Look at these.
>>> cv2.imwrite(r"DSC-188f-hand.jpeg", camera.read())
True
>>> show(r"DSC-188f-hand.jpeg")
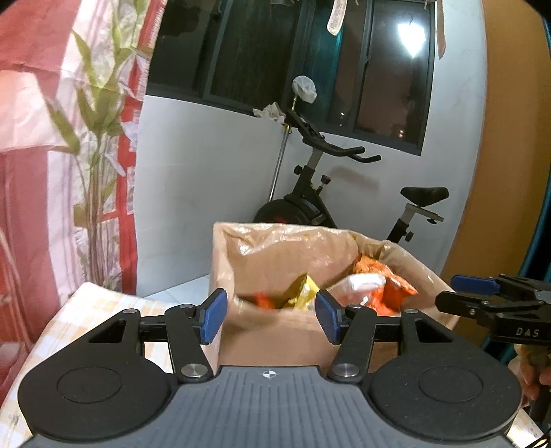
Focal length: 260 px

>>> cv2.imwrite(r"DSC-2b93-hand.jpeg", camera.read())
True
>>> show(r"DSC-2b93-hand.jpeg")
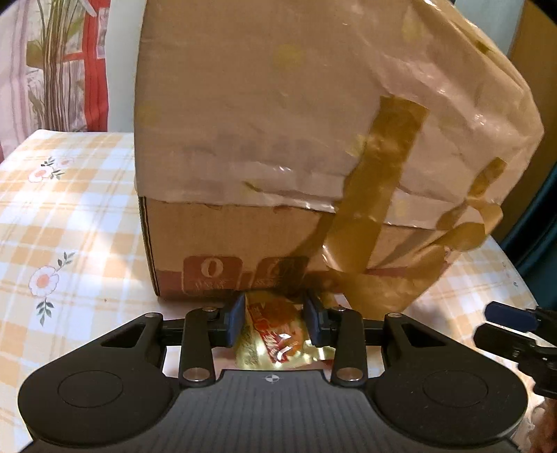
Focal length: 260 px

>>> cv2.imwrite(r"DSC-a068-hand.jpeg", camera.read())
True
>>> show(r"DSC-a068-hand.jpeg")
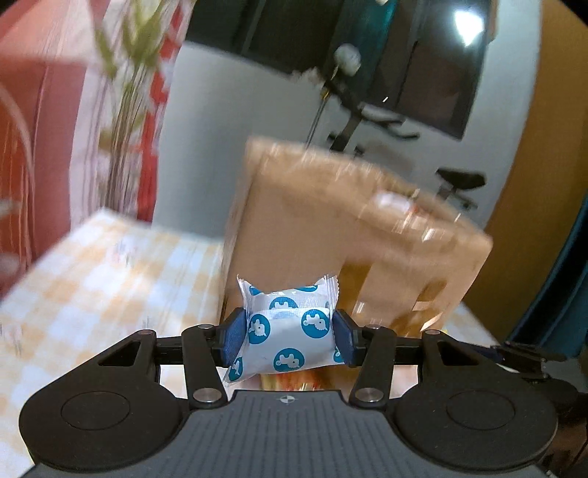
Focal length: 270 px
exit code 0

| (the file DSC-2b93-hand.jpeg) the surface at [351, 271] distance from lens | 13.8 cm |
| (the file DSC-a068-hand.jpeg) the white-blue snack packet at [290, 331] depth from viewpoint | 14.2 cm |
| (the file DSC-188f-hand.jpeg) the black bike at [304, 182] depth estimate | 138.0 cm |
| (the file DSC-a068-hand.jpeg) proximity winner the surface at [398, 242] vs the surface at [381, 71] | The surface at [398, 242] |
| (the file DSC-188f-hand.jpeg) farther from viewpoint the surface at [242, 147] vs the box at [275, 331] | The surface at [242, 147] |
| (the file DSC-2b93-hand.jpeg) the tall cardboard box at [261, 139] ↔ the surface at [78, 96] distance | 61.7 cm |
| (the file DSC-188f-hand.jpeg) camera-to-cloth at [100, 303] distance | 43.0 cm |
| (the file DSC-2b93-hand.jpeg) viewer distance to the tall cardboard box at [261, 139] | 10.0 cm |
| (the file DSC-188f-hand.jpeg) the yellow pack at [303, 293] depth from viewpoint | 37.8 cm |
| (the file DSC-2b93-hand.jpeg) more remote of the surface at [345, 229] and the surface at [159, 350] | The surface at [345, 229] |
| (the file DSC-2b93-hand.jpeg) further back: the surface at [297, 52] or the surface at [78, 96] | The surface at [78, 96] |
